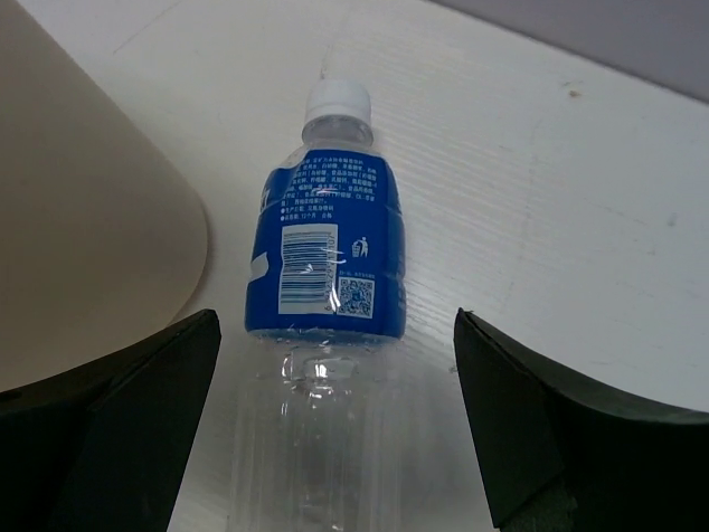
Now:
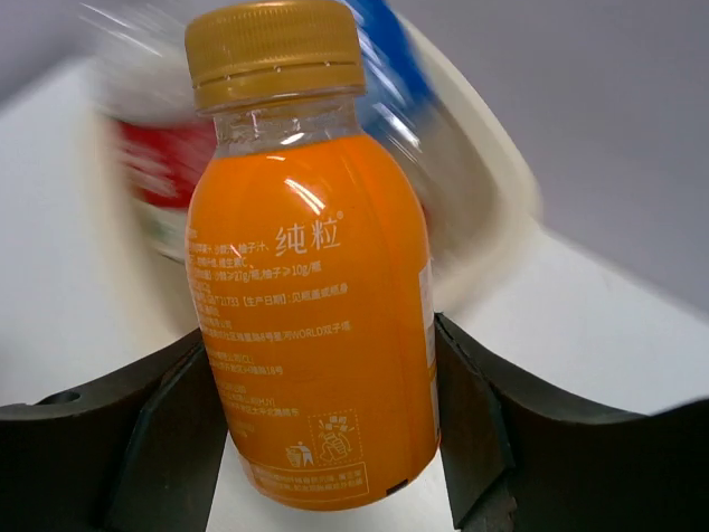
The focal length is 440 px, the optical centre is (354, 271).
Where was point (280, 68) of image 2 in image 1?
moved
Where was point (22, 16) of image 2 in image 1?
out of view
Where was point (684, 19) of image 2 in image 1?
out of view
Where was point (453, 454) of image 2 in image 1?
on the gripper
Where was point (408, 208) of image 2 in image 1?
moved
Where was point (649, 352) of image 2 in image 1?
[648, 205]
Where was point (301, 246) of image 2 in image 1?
moved
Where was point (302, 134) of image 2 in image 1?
moved
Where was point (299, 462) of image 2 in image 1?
moved
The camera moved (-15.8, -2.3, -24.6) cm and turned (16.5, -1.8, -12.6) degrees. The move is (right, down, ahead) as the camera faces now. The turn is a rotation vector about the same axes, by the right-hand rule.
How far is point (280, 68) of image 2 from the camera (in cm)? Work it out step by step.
Match in image 1: it moved, so can't triangulate
Depth ≈ 8.8 cm
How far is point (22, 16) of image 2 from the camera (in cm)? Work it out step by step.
Match in image 1: out of view, so can't triangulate
Depth ≈ 58.5 cm
